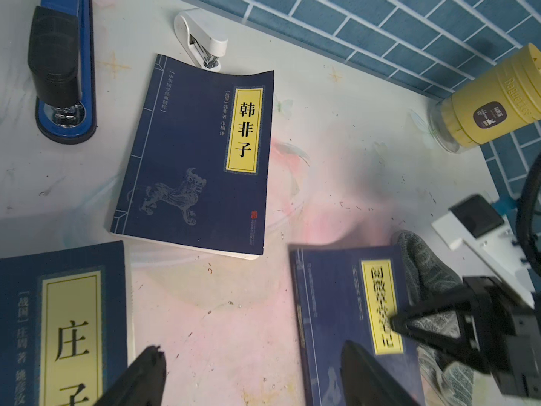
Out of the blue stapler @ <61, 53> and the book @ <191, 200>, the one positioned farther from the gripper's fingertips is the blue stapler.
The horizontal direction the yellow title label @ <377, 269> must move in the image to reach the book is left.
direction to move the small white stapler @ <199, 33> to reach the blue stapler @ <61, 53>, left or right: left
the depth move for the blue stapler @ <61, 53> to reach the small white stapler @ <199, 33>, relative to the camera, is farther
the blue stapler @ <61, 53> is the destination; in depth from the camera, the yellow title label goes closer
